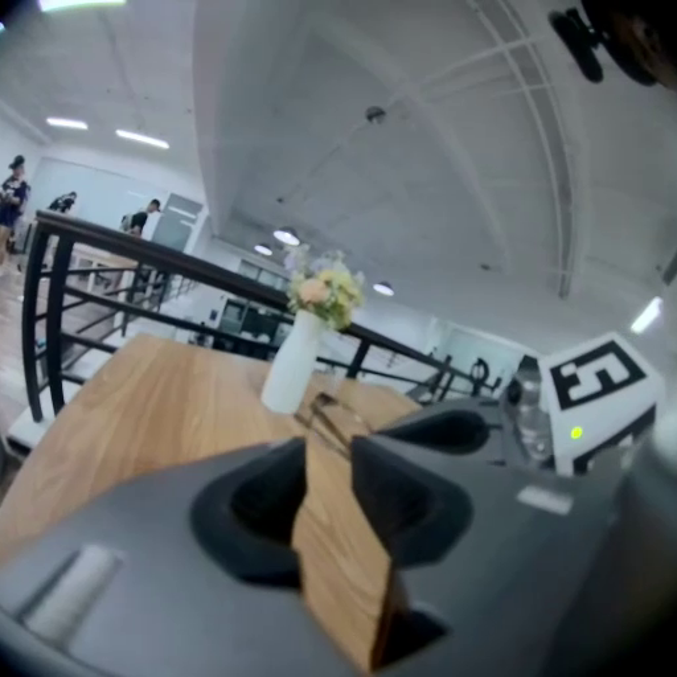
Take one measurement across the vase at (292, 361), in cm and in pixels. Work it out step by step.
True size ≈ 8.8 cm
Edge pixels: (275, 355), (312, 369)
Apparent size = √((312 - 275)² + (369 - 355)²) = 40 px
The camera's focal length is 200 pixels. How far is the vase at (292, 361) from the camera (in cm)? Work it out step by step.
Depth = focal length · true size / apparent size = 200 · 8.8 / 40 = 44.0 cm
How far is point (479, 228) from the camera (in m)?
2.743
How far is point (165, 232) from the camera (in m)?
3.195
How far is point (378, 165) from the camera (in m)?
2.406
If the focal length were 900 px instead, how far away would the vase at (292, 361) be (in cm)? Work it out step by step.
Depth = focal length · true size / apparent size = 900 · 8.8 / 40 = 198.0 cm
